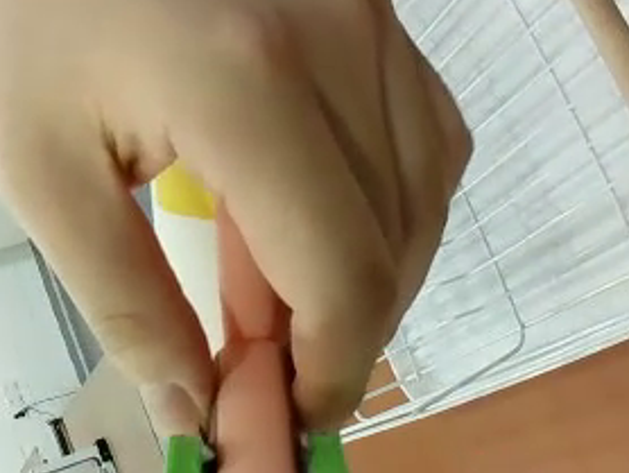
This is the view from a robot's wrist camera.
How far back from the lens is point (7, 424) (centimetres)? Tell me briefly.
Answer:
About 496.5cm from the camera.
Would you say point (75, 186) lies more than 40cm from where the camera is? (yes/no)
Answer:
No
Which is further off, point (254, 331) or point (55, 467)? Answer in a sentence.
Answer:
Point (55, 467) sits farther back.
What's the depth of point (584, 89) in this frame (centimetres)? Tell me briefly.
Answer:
Approximately 45.4cm.
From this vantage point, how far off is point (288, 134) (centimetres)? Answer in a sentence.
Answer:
I'd say 16.1cm.
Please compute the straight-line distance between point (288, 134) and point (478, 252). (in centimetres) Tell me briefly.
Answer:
Roughly 42.0cm in a straight line.
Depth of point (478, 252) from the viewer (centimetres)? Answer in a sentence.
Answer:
Its depth is about 56.2cm.
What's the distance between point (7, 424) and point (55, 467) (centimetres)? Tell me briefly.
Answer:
Roughly 300.5cm.
